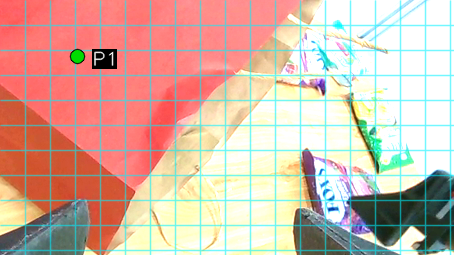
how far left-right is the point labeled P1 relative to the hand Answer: 7.8 centimeters to the left
